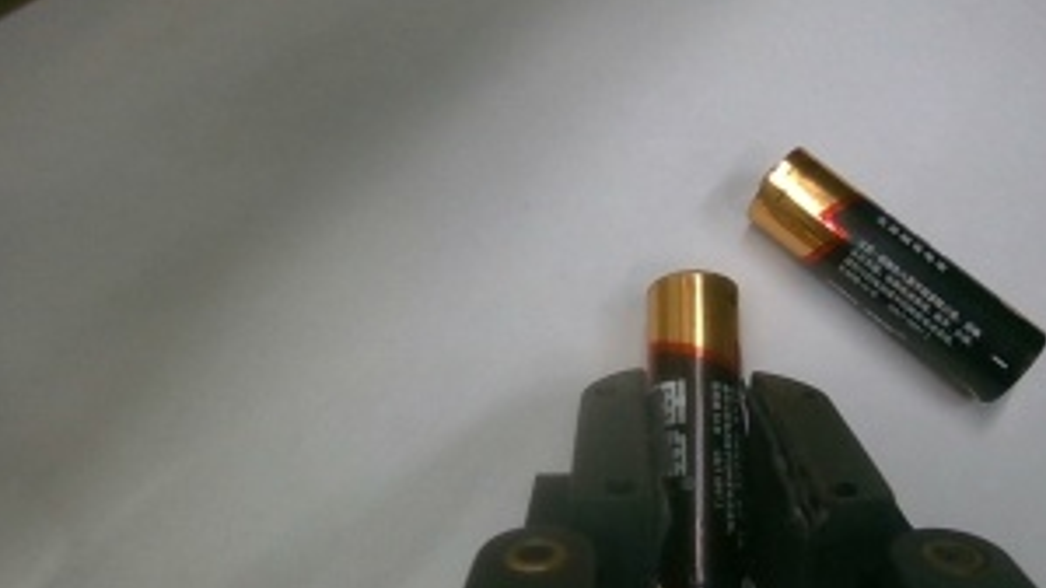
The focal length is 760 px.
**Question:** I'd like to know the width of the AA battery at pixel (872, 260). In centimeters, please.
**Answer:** 1.4 cm

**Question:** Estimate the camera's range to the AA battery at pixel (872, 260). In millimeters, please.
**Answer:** 118 mm

